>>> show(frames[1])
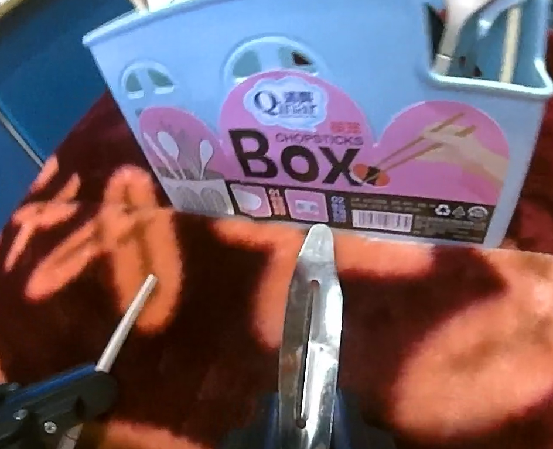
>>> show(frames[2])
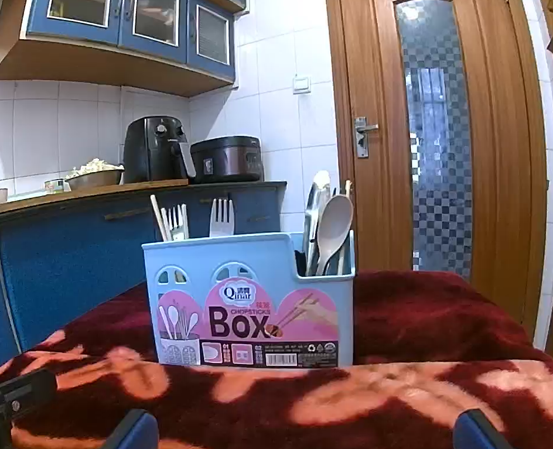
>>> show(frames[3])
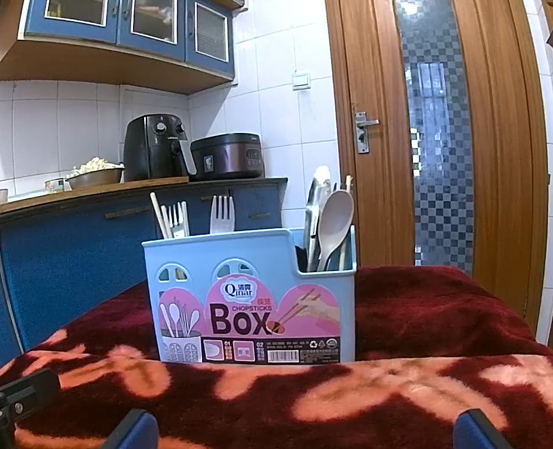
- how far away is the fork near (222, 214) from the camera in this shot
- Looks like 35.5 centimetres.
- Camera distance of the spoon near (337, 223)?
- I'd say 32.2 centimetres.
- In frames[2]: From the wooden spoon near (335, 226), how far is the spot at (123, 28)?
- 119.7 centimetres
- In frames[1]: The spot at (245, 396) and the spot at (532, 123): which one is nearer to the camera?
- Closer: the spot at (532, 123)
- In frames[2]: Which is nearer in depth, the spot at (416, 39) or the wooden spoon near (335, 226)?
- That would be the wooden spoon near (335, 226).
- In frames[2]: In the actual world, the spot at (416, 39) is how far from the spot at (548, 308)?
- Looks like 124.4 centimetres.
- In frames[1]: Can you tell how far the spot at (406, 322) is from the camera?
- Looks like 12.5 centimetres.
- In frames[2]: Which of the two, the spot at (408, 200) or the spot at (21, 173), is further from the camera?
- The spot at (408, 200) is the farther one.
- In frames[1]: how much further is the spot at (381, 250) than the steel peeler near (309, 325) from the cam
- It's 2.1 centimetres farther away.
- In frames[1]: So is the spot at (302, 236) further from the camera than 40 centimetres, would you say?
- No
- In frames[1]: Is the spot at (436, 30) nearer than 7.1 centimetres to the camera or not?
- No
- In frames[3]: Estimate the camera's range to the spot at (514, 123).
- It's roughly 115.3 centimetres from the lens.
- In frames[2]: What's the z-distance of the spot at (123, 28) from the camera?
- Maybe 106.5 centimetres.
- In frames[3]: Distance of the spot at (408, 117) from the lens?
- I'd say 136.5 centimetres.
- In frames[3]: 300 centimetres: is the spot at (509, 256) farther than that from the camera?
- No
